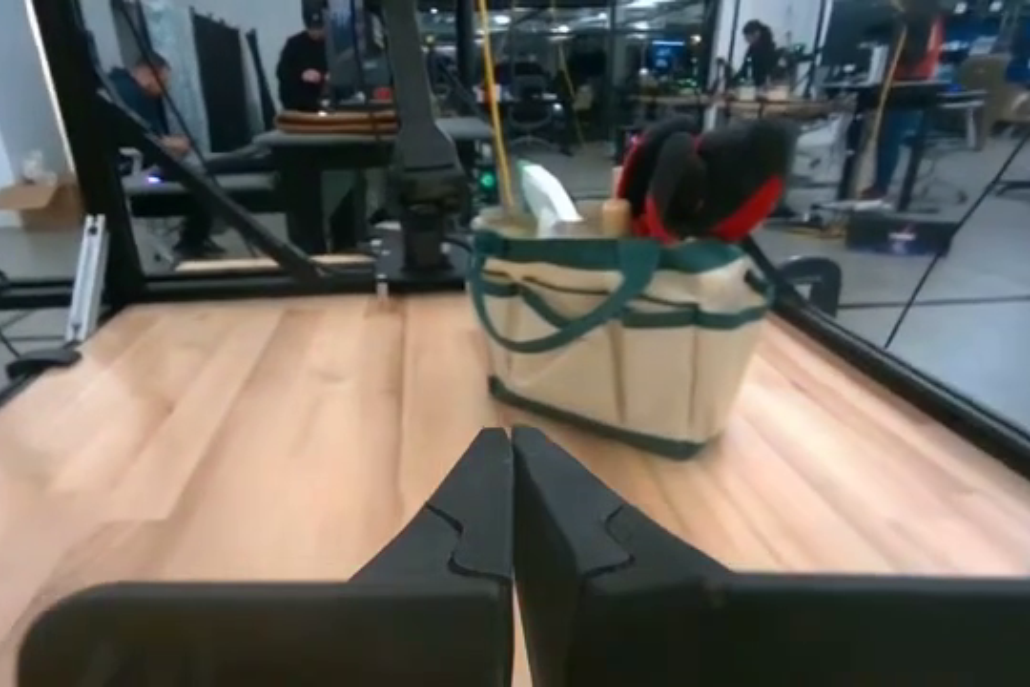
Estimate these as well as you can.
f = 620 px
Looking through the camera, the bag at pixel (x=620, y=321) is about 14.8 inches away.
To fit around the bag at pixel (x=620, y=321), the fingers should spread 6.9 inches.
